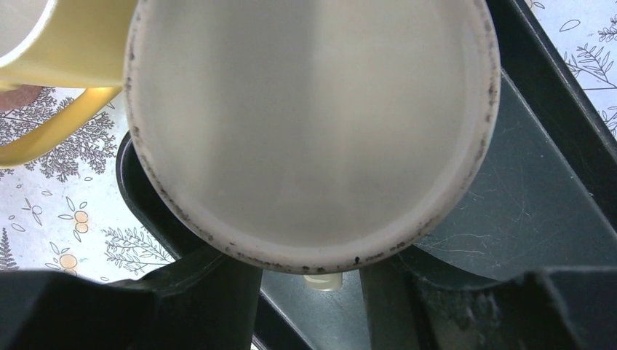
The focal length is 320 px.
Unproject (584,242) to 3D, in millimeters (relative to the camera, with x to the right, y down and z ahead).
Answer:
(180, 42, 205)

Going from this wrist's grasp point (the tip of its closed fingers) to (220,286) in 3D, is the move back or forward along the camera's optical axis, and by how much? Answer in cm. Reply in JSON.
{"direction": "back", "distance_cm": 7.2}

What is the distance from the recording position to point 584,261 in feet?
0.681

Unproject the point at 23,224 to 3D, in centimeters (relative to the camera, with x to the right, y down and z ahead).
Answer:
(-20.4, 3.2, 22.0)

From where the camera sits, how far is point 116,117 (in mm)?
203

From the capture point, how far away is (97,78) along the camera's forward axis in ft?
0.471

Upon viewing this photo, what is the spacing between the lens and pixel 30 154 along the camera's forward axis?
0.141 meters

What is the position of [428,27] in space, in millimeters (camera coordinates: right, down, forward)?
(23, -30, 61)

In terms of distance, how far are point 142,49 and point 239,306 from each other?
0.073 m

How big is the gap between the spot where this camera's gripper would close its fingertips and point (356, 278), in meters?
0.090

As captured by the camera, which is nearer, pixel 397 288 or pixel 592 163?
pixel 397 288

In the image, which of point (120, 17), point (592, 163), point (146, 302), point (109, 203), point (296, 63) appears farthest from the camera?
point (109, 203)

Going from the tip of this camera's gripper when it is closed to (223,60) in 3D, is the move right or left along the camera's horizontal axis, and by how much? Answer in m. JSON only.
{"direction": "left", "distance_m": 0.018}

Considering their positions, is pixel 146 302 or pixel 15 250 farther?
pixel 15 250

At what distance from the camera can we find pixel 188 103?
6.7 cm

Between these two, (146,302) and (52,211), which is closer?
(146,302)

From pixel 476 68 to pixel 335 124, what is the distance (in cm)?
2.9

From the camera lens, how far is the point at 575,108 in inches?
6.61

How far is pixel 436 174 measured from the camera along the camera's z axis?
0.065 meters

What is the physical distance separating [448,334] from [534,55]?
17.5 cm

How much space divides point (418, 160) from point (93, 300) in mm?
59

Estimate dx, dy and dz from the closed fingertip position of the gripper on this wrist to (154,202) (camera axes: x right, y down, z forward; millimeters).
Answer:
(-98, -3, 48)

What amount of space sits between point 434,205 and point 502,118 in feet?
0.532

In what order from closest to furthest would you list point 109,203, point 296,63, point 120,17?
point 296,63, point 120,17, point 109,203

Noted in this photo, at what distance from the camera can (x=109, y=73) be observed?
148 mm

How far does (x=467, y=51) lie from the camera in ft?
0.198

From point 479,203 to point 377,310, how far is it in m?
0.139
